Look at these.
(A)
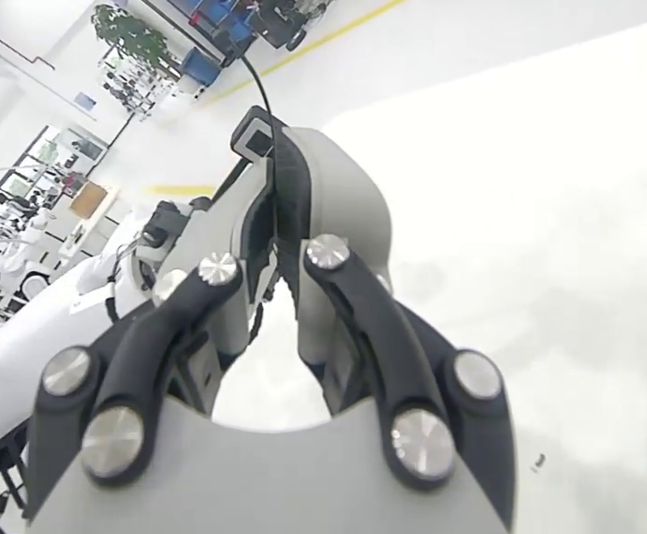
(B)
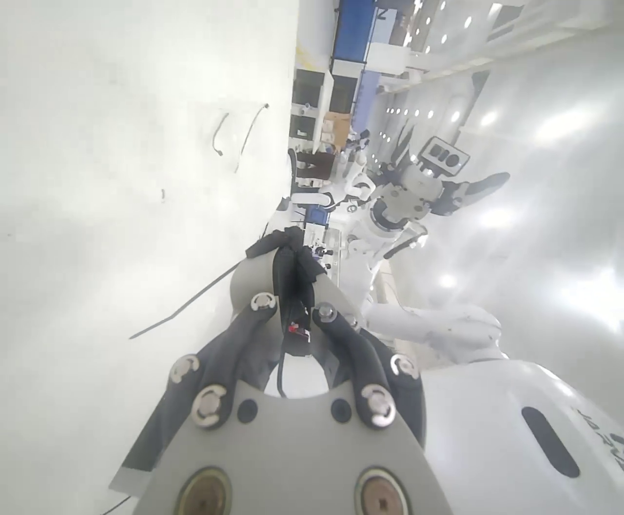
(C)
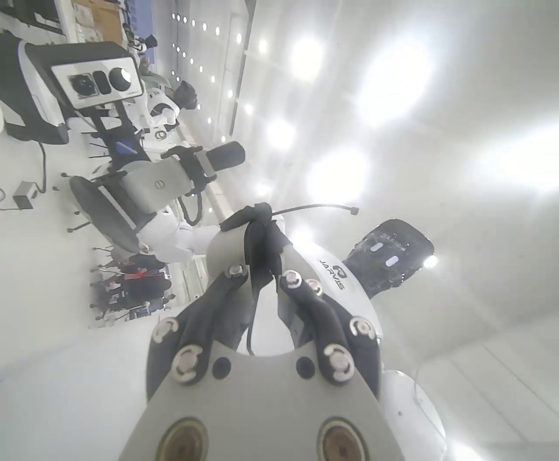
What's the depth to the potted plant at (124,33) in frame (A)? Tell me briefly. Roughly 4.59 meters.
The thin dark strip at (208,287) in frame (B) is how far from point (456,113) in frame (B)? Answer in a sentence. I get 6.80 meters.
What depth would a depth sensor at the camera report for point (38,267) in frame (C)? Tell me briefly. About 1.85 meters.
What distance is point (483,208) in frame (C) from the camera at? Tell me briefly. 2.98 meters from the camera.
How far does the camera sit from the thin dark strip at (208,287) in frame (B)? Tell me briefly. 0.32 meters or so.
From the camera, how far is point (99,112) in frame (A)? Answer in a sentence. It's roughly 5.85 meters from the lens.
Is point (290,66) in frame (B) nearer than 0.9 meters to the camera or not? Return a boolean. True
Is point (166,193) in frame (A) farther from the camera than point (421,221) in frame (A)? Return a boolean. True
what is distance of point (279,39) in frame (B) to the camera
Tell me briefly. 0.41 meters from the camera.
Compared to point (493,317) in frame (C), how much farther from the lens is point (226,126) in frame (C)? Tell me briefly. Estimated 2.62 meters.
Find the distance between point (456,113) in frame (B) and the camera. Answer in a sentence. The depth is 4.97 meters.
